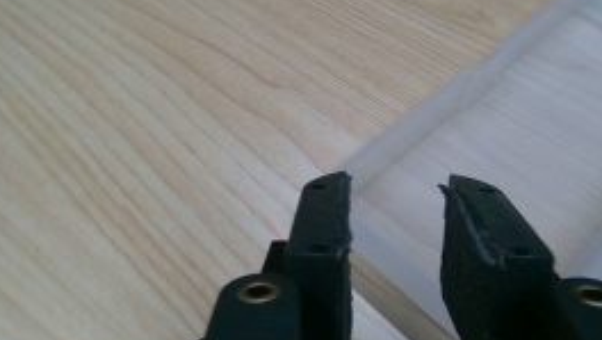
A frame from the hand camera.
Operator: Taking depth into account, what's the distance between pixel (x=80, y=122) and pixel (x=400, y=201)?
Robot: approximately 0.120 meters
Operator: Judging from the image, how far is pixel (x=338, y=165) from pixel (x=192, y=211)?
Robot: approximately 0.052 meters
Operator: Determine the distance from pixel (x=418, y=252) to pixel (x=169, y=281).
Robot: approximately 0.077 meters
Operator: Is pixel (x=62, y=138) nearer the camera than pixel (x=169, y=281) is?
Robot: no
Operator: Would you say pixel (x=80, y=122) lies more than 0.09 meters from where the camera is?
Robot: yes
